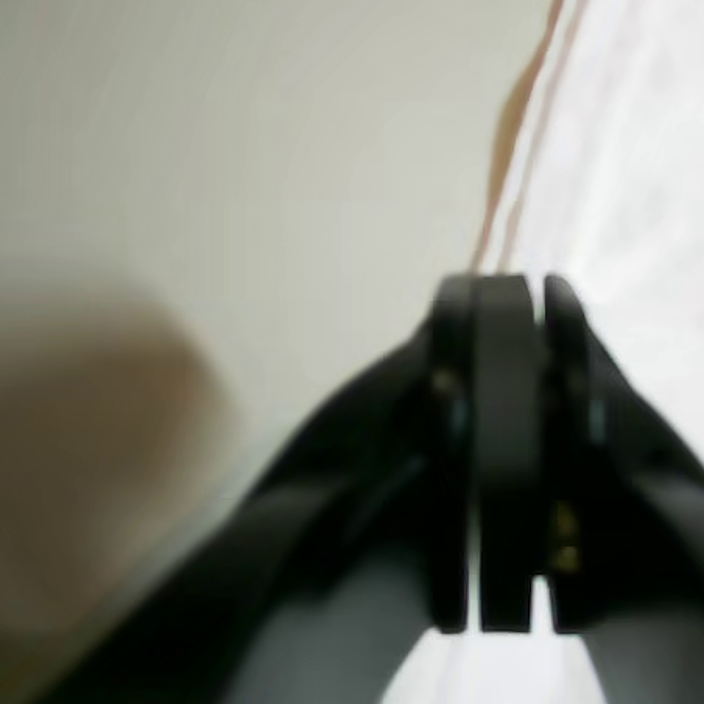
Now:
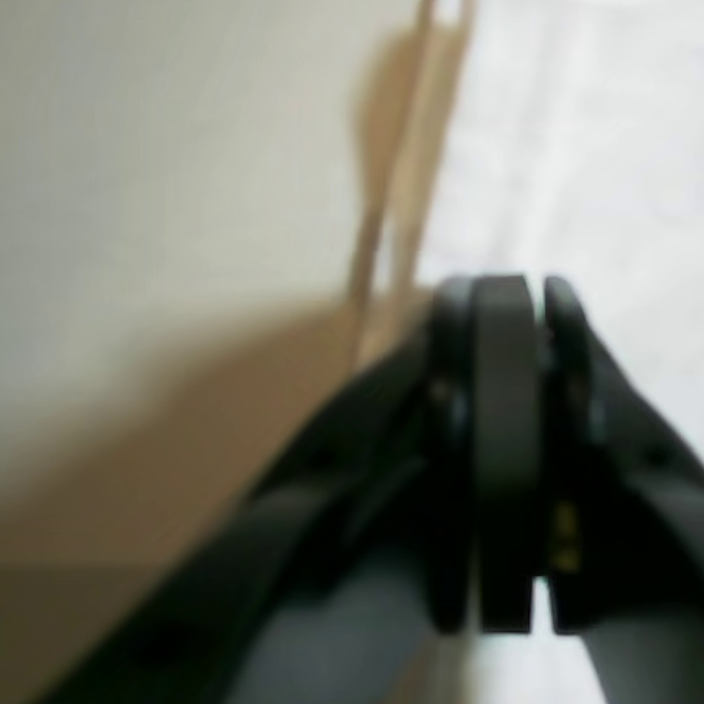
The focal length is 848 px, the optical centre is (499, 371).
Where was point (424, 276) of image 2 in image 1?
hidden
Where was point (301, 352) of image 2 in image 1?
hidden
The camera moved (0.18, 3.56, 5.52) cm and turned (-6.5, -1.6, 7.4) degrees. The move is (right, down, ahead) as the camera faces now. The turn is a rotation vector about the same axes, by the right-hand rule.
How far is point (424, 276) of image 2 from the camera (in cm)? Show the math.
Same point in image 1: hidden, so can't triangulate
Depth by eye ≈ 13.4 cm
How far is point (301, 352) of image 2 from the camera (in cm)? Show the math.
Same point in image 1: hidden, so can't triangulate
Depth by eye ≈ 13.2 cm
